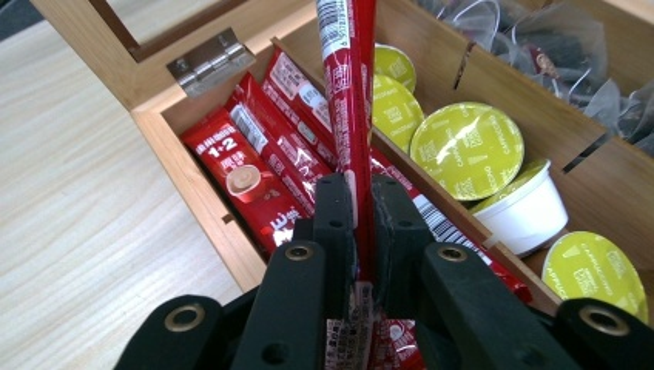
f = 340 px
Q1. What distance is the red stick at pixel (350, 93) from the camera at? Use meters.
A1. 0.097 m

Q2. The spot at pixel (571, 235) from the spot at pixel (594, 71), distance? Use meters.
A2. 0.096 m

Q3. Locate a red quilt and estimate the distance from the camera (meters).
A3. I don't see any red quilt in this image.

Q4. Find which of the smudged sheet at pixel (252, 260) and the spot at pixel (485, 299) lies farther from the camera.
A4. I don't see the smudged sheet anywhere in the frame.

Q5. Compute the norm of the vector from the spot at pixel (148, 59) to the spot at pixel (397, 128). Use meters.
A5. 0.128 m

